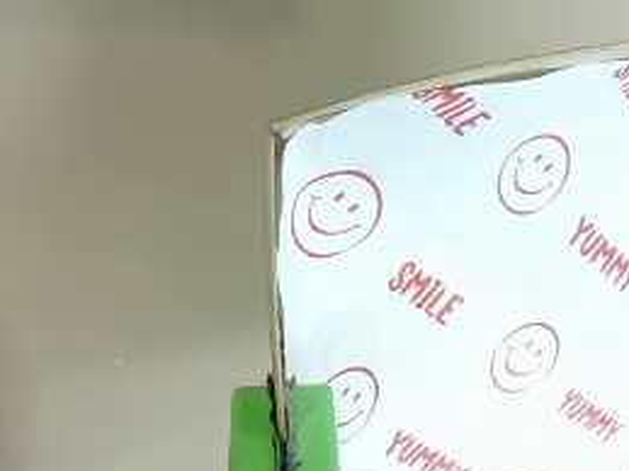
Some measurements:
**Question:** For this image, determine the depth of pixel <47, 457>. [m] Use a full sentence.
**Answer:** The distance from the camera to pixel <47, 457> is 0.352 metres.

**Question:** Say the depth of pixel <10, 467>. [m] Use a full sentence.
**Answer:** Seen from the camera, pixel <10, 467> lies at a depth of 0.352 metres.

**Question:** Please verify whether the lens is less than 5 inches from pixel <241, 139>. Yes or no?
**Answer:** no

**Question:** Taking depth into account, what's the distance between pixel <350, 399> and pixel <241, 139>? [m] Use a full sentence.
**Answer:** The actual distance between pixel <350, 399> and pixel <241, 139> is close to 0.159 metres.

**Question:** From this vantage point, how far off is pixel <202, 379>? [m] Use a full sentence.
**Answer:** Measured from the camera, pixel <202, 379> is 0.349 metres away.

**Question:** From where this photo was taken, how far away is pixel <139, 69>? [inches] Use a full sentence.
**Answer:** Measured from the camera, pixel <139, 69> is 11.6 inches away.

